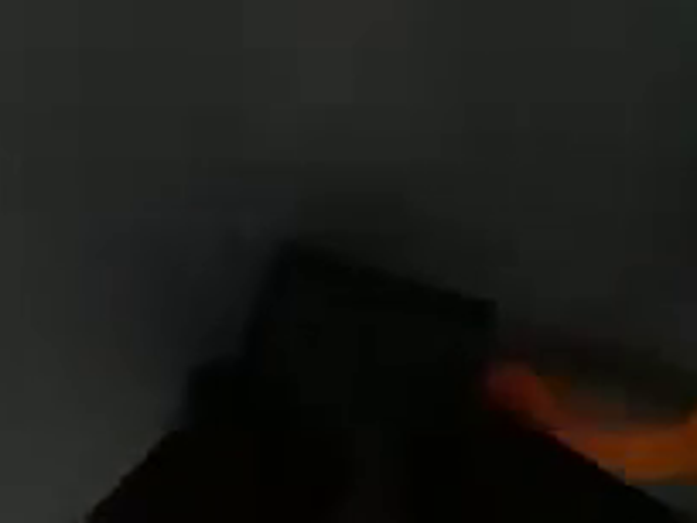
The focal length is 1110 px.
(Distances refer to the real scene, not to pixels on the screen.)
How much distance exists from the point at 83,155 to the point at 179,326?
1.8 cm

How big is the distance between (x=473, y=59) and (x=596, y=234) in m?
0.020

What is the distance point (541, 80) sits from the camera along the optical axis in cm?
8.7

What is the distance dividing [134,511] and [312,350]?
2.6 centimetres

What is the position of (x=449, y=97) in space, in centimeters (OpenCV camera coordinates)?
(0.8, -1.3, 8.7)

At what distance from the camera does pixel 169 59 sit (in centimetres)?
8.3

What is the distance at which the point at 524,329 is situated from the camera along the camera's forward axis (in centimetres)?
10.1

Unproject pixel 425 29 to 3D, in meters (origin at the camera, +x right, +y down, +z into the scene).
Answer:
(0.006, -0.017, 0.084)

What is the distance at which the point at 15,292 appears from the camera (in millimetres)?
92

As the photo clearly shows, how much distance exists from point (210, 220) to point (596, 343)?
3.7 cm

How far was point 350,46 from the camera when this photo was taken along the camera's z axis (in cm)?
8.4

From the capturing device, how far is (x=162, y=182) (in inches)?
3.47

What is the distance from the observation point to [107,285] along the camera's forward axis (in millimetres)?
93

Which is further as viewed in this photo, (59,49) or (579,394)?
(579,394)

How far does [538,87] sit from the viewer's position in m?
0.087

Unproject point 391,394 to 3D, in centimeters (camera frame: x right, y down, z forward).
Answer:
(0.3, 1.2, 9.8)

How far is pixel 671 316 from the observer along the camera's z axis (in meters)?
0.101

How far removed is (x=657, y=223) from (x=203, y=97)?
0.040 metres
